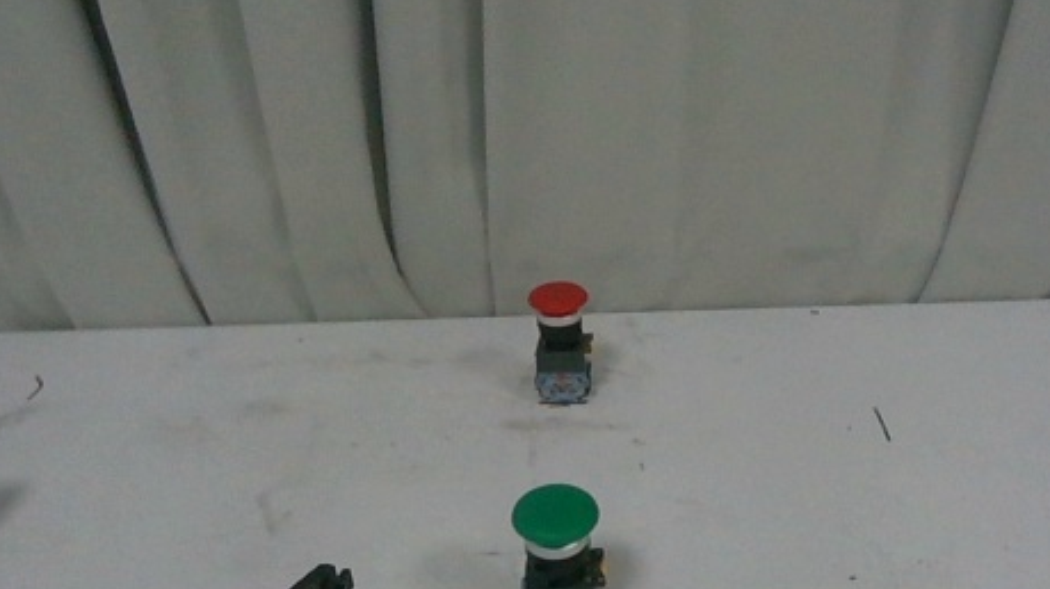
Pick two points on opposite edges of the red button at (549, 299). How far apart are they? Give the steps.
Actual size ≈ 3.7 cm
Endpoints: (528, 299), (587, 299)
Size in pixels = 587 − 528 = 59 px
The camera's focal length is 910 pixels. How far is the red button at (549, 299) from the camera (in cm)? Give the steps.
Depth = focal length × actual size / size in pixels = 910 × 3.7 / 59 = 57.1 cm
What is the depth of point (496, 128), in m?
0.604
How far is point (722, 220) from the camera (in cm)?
65.9
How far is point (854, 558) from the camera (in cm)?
47.3
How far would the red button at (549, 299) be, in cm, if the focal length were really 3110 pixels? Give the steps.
Depth = focal length × actual size / size in pixels = 3110 × 3.7 / 59 = 195.0 cm
